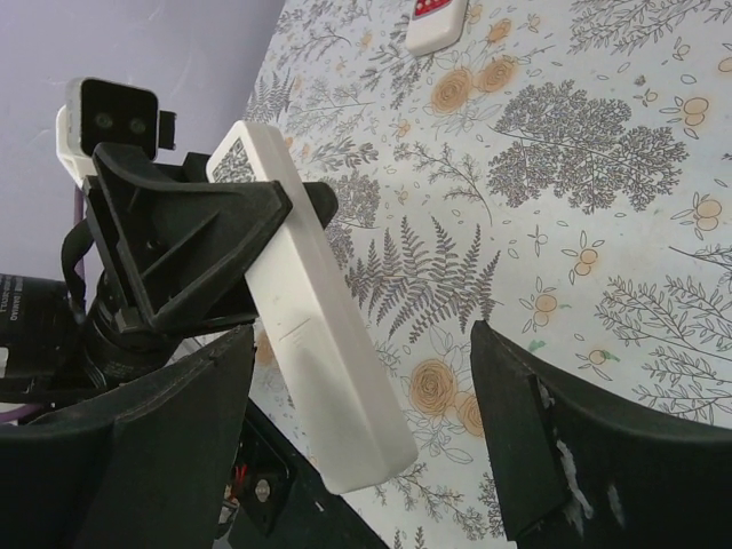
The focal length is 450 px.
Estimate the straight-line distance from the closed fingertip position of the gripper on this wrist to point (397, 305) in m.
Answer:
0.208

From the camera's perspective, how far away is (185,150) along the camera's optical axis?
0.637 metres

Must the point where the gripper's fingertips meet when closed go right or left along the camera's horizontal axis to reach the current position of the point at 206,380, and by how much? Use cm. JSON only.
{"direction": "left", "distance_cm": 3.6}

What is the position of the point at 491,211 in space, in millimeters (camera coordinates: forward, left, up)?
(315, -88, 48)

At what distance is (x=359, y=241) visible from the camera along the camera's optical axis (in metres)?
0.405

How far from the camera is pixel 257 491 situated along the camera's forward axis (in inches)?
16.32

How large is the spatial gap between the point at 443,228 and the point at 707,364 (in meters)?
0.185

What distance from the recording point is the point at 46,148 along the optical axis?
53.7 cm

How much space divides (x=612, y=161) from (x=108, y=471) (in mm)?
288

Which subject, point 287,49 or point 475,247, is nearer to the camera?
point 475,247

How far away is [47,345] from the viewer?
0.780 feet

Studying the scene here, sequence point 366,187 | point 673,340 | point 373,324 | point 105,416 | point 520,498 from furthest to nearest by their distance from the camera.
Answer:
point 366,187 → point 373,324 → point 673,340 → point 520,498 → point 105,416

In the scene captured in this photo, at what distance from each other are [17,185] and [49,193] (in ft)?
0.105

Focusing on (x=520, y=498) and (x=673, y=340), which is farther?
(x=673, y=340)

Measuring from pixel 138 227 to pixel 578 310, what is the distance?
0.237 m

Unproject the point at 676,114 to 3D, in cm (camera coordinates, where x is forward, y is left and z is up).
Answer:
(24.5, -17.1, 9.1)

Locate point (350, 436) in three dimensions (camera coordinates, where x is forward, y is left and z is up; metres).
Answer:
(0.155, 0.005, -0.054)

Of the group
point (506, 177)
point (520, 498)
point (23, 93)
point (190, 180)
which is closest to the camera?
point (520, 498)

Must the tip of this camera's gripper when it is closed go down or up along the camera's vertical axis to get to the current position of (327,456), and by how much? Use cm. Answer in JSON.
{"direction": "down", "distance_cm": 4.5}

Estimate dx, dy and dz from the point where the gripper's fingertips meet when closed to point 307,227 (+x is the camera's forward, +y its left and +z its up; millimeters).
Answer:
(23, 21, 39)

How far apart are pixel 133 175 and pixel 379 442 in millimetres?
156

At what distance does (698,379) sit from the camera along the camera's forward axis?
0.213 meters

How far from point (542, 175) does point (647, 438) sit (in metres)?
0.263

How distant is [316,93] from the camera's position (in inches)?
20.32

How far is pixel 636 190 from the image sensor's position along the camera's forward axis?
25.1 centimetres

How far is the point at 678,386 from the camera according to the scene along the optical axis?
0.714 feet

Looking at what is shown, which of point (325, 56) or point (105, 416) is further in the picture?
point (325, 56)
